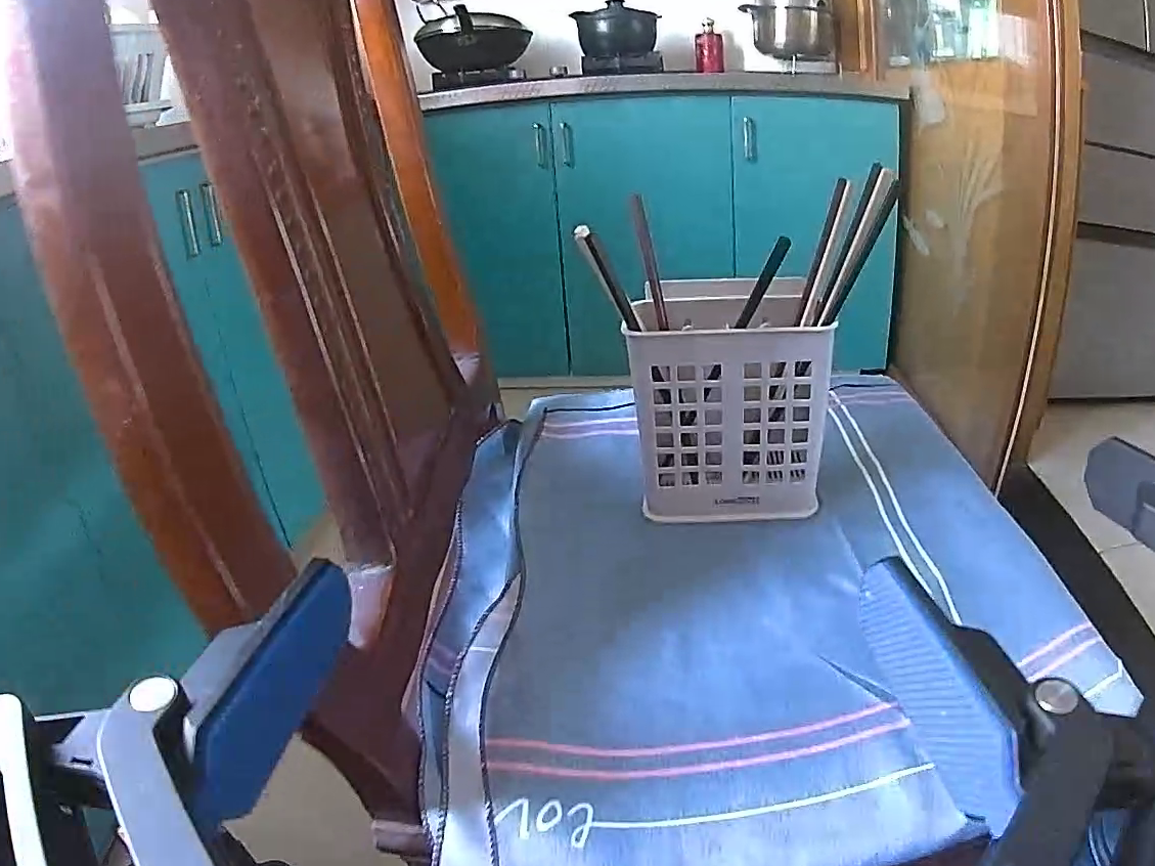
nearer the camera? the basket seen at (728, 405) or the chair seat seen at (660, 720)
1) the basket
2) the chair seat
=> 2
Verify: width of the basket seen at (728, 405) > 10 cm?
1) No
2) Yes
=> 2
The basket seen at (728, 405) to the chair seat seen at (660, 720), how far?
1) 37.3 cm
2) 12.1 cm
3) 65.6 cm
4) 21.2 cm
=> 4
